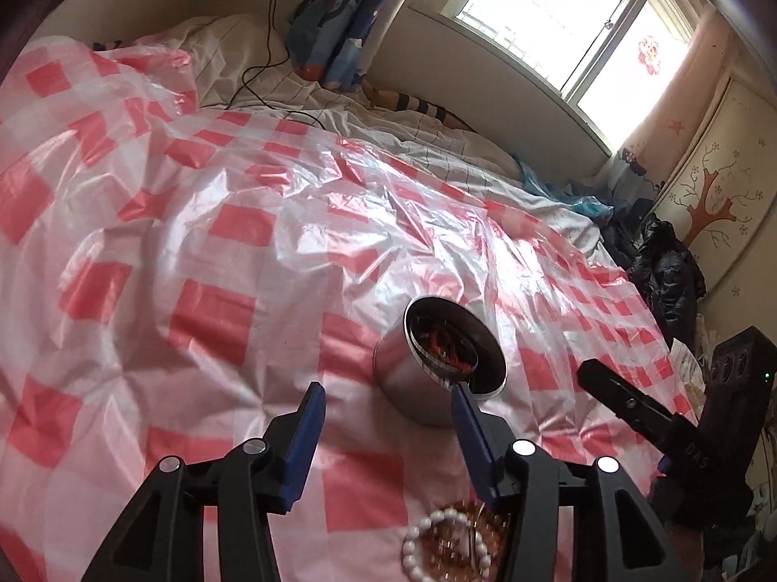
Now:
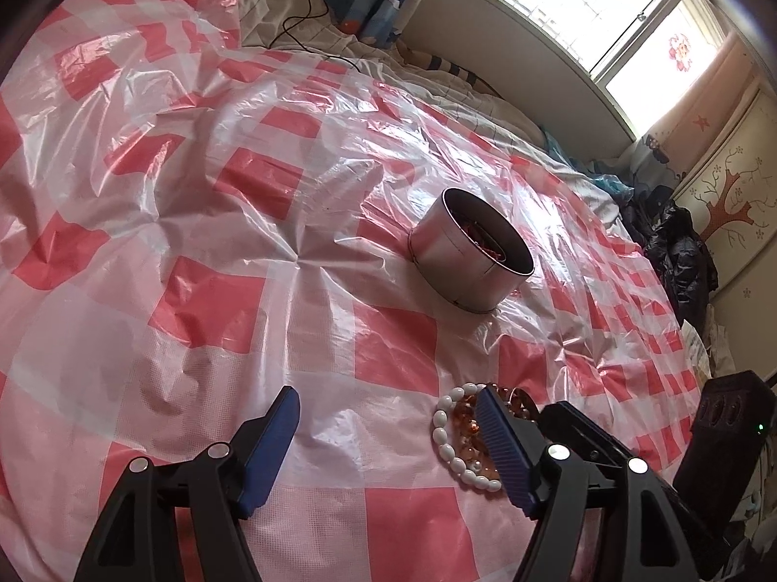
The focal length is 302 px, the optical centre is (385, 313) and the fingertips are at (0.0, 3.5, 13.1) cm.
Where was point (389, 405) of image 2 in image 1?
[360, 547]
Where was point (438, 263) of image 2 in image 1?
[403, 388]
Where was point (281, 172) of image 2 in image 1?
[233, 307]
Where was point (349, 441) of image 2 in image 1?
out of view
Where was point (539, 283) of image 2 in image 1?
[515, 371]
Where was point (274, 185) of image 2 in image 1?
[227, 326]
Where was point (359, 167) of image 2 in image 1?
[317, 279]
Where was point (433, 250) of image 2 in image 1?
[397, 375]
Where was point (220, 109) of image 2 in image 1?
[165, 224]
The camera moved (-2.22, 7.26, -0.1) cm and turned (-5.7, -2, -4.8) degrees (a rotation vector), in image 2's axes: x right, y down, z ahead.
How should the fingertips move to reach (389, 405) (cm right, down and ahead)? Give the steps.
Same point in image 1: (360, 547)
Lens distortion: too large to triangulate
Depth ~ 14.9 cm
Right of the camera ~ 0.2 cm
Down from the camera ~ 4.7 cm
From the fingertips = (right, down, depth) - fingertips = (0.2, 4.7, 14.9) - (0.0, 3.5, 13.1) = (0.2, 1.2, 1.8) cm
Between the fingers? maybe
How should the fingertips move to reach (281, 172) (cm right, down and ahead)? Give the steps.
Same point in image 1: (233, 307)
Lens distortion: too large to triangulate
Depth ~ 19.8 cm
Right of the camera ~ -7.7 cm
Down from the camera ~ -10.6 cm
From the fingertips = (right, down, depth) - fingertips = (-7.7, -10.6, 19.8) - (0.0, 3.5, 13.1) = (-7.7, -14.1, 6.7) cm
Between the fingers? no
